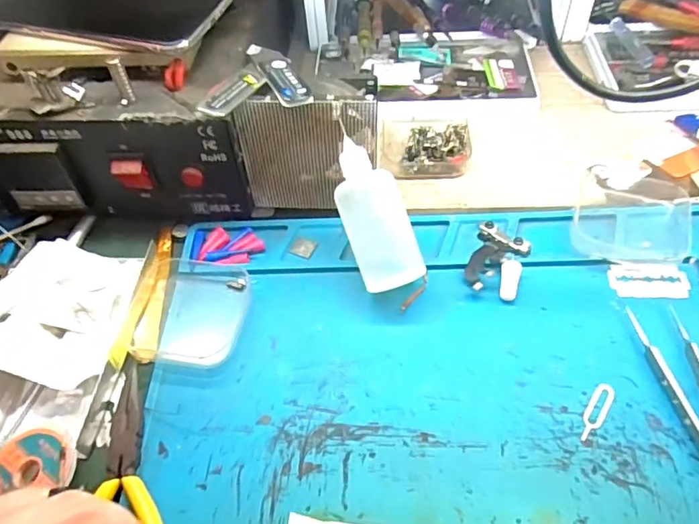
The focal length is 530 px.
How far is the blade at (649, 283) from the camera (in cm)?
30.3
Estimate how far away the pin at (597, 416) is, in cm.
25.8
